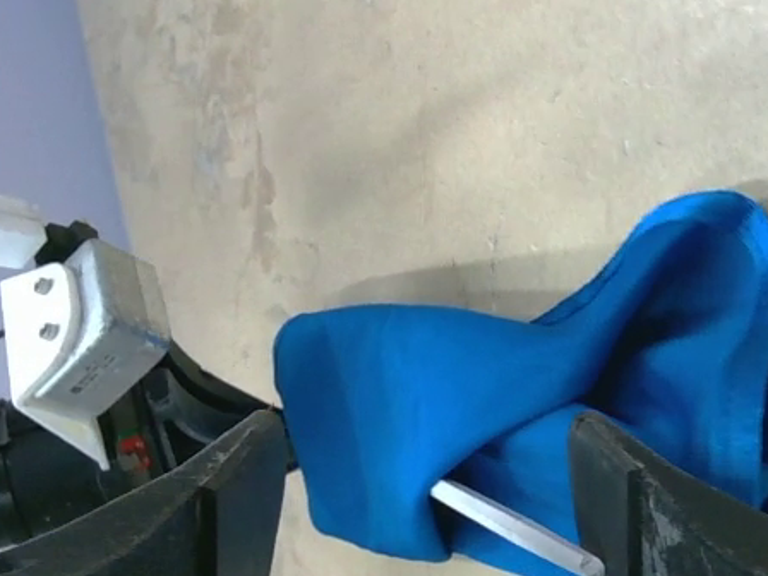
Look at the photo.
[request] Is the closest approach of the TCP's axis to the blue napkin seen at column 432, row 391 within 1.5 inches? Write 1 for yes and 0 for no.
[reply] 0
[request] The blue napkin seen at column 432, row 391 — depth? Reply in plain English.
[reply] The z-distance from the camera to the blue napkin seen at column 432, row 391 is 9.0 inches.
